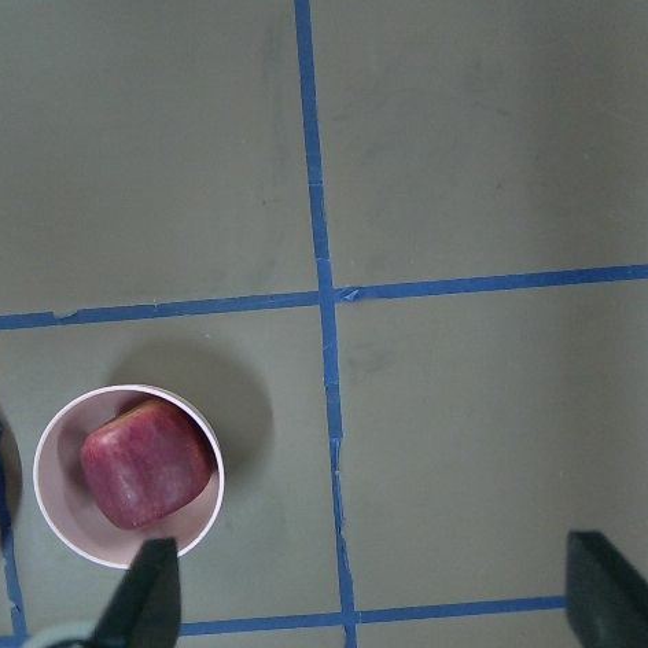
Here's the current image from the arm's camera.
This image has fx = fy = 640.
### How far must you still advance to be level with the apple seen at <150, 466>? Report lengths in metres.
0.219 metres.

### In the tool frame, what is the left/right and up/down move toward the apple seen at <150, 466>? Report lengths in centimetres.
11.7 centimetres to the left and 5.3 centimetres down.

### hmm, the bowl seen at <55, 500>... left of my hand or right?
Left.

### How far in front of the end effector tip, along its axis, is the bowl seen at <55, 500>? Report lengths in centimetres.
23.6 centimetres.

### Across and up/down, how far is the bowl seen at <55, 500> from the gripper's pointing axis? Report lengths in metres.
0.184 metres to the left and 0.082 metres down.

